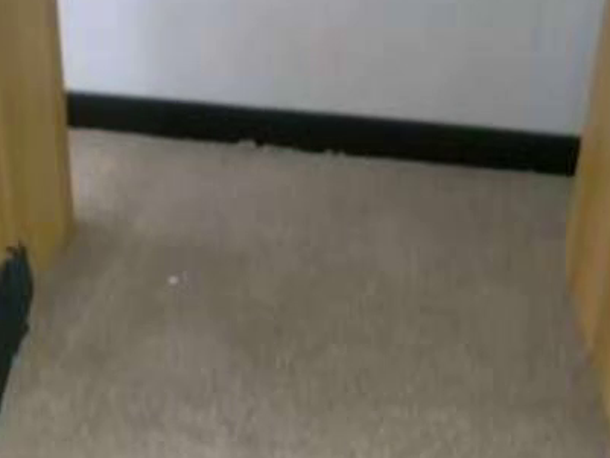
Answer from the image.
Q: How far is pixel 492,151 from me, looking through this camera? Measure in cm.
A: Maybe 116 centimetres.
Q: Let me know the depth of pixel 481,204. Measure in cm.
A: It's 107 centimetres away.
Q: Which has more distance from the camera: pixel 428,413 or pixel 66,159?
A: That would be pixel 66,159.
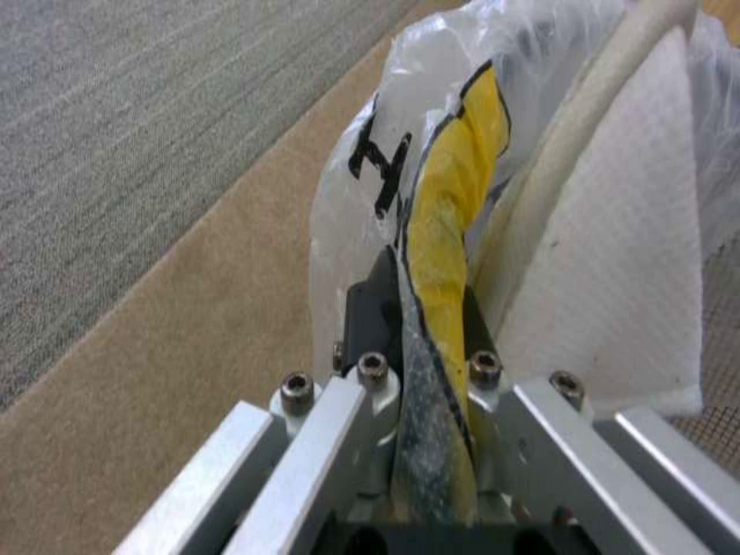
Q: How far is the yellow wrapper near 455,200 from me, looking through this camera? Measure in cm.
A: Maybe 11 centimetres.
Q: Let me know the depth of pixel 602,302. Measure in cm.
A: It's 14 centimetres away.
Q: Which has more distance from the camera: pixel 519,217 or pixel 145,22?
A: That would be pixel 145,22.
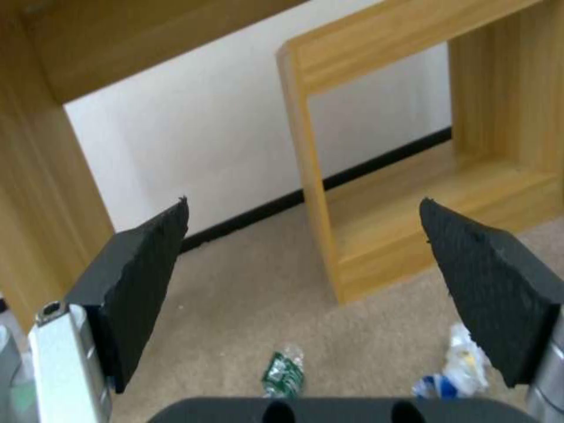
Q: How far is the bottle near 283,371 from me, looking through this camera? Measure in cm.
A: Maybe 55 centimetres.
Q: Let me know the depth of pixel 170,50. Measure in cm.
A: It's 81 centimetres away.
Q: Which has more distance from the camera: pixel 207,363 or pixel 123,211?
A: That would be pixel 123,211.
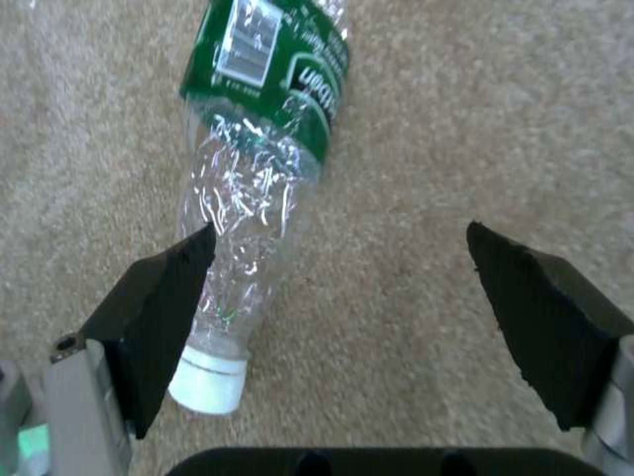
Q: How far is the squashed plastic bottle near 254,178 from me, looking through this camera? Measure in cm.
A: Maybe 14 centimetres.
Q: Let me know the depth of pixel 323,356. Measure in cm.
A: It's 15 centimetres away.
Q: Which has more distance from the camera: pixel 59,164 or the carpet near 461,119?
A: That would be pixel 59,164.
